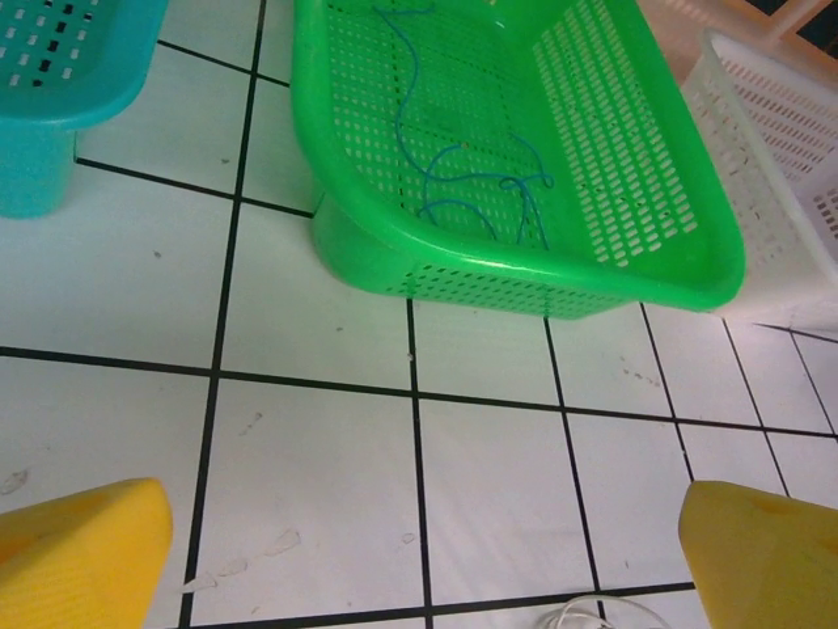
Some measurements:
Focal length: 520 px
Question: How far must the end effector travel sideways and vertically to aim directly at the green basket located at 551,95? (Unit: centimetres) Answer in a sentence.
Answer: Shift it 11 centimeters right and 5 centimeters up.

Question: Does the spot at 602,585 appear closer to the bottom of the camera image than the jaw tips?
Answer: Yes.

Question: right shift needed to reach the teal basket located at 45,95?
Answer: no

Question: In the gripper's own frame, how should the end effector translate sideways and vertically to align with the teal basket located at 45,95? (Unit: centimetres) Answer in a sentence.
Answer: Shift 10 centimeters left and 6 centimeters up.

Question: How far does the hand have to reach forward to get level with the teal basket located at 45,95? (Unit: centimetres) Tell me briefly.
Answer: The teal basket located at 45,95: 8 centimeters.

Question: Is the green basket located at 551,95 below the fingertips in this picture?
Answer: No.

